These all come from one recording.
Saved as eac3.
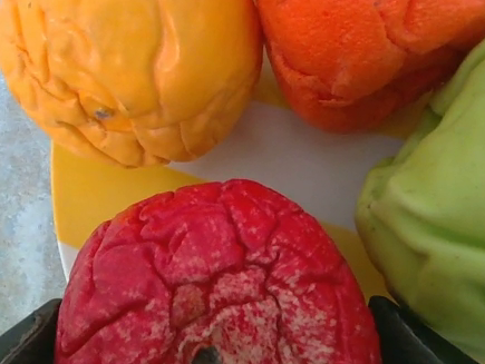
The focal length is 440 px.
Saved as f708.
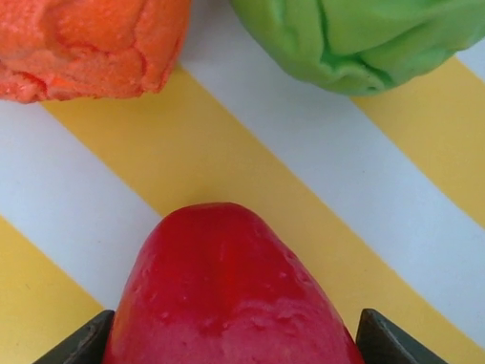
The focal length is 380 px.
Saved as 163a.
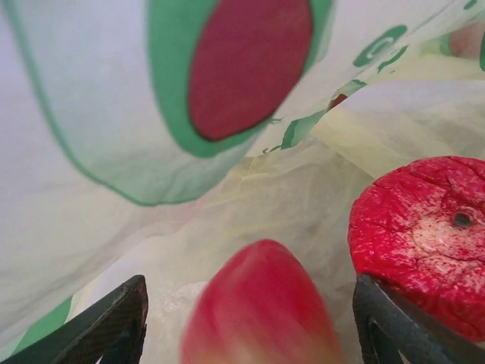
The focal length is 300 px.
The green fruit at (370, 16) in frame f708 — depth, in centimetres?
I'd say 6.5 centimetres.
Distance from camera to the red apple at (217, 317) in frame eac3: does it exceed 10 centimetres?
nope
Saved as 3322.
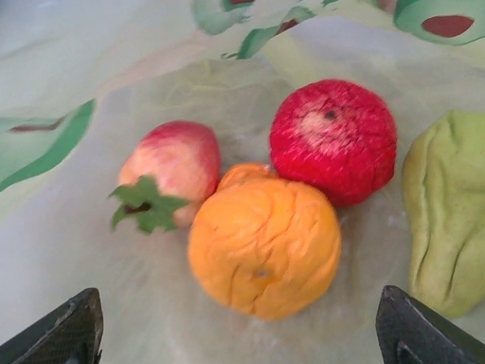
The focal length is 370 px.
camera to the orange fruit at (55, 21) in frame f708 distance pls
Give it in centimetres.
Its depth is about 5.5 centimetres.
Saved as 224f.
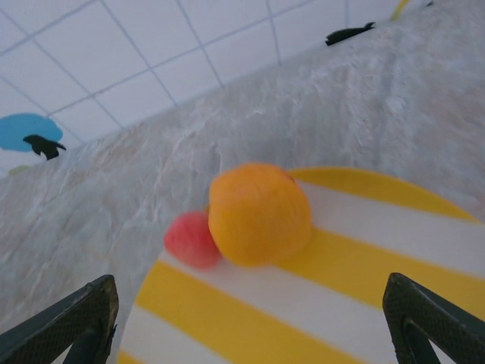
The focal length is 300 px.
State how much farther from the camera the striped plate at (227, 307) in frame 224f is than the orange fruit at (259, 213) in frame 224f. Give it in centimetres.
Estimated 4.0 centimetres.
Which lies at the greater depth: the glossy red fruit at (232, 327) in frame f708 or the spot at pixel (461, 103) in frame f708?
The spot at pixel (461, 103) in frame f708 is the farther one.
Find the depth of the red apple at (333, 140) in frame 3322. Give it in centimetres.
Depth: 16.7 centimetres.
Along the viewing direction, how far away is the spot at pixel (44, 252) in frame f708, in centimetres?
Roughly 9.9 centimetres from the viewpoint.
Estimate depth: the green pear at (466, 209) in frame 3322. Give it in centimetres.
It's about 15.4 centimetres away.
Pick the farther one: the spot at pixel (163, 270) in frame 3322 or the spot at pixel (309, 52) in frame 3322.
It's the spot at pixel (309, 52) in frame 3322.
